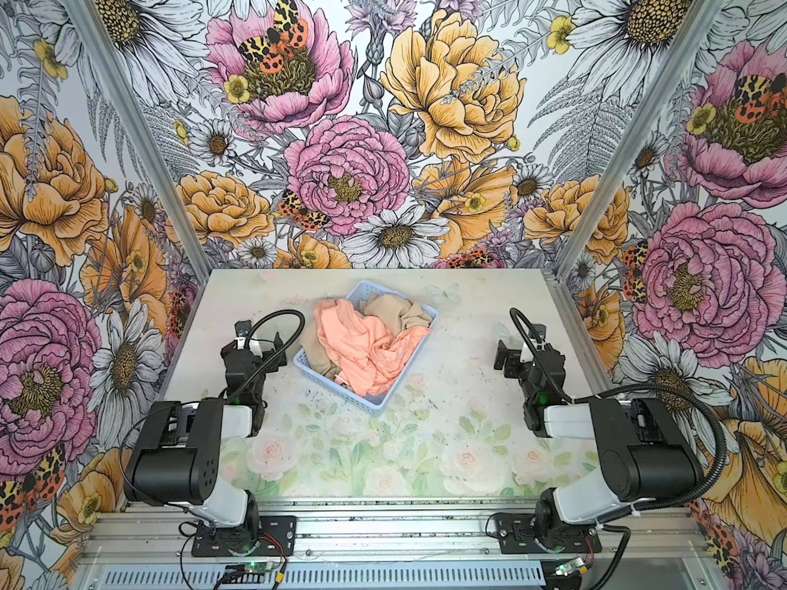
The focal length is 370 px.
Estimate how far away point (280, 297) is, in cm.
117.1
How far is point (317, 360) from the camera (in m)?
0.973
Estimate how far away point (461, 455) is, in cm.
86.3
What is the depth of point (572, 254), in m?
1.203
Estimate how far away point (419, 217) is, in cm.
112.0
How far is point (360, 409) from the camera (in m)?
0.922
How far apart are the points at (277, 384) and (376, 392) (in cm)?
26.4
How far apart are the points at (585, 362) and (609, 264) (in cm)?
28.3
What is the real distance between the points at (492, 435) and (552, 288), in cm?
58.2
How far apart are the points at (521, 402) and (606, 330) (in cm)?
35.7
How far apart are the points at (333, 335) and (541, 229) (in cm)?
73.5
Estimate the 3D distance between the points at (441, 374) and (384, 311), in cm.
22.8
